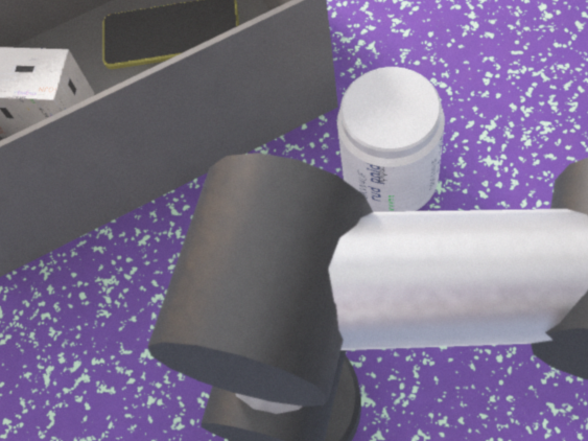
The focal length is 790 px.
### Compute the norm of the vector from the phone at (165, 30) to the jar at (392, 138). In m, please.
Somewhere around 0.334 metres.

### Compute the norm of the vector from the box at (6, 88) to the surface at (124, 41). In m, please.
Somewhere around 0.148 metres.

### Compute the norm of the vector from the surface at (244, 84) to the surface at (305, 348). In m, please.
Somewhere around 0.390 metres.

### Compute the norm of the vector from the surface at (422, 201) to the surface at (352, 107). In m, please.
Somewhere around 0.124 metres.

